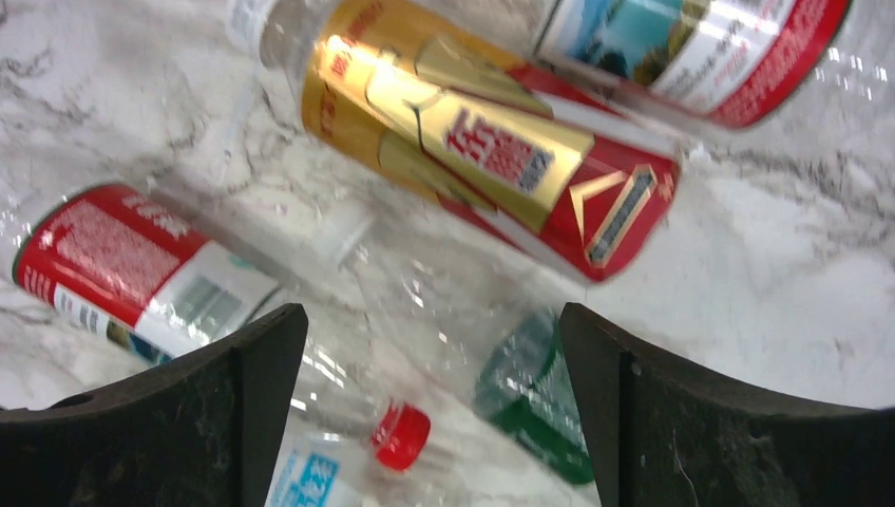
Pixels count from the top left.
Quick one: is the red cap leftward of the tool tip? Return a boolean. True
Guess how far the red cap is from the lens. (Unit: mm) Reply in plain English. Looking through the camera, the red cap is about 221 mm away.
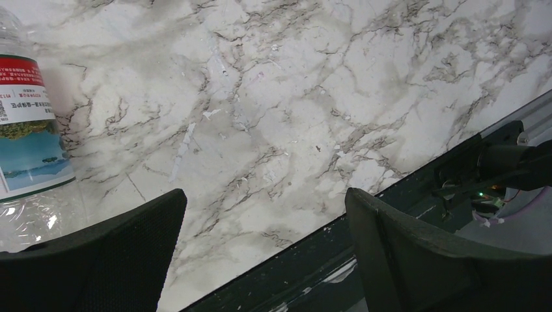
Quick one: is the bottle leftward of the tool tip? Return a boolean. True
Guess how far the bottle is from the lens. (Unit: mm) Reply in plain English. Looking through the camera, the bottle is about 227 mm away.
